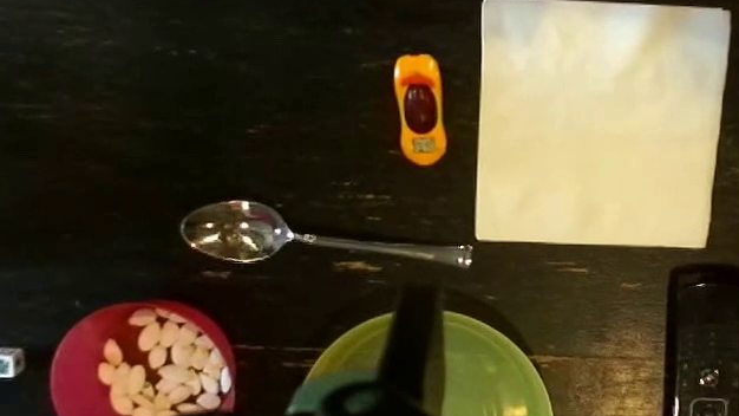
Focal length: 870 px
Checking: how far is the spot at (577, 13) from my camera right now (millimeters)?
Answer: 563 millimeters or so.
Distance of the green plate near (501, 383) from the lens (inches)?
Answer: About 24 inches.
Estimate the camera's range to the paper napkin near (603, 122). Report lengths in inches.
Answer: I'd say 23 inches.
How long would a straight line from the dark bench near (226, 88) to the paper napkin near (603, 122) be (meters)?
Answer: I get 0.26 meters.
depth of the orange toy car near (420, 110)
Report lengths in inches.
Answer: It's about 23 inches away.
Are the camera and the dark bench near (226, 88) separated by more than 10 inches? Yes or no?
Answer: yes
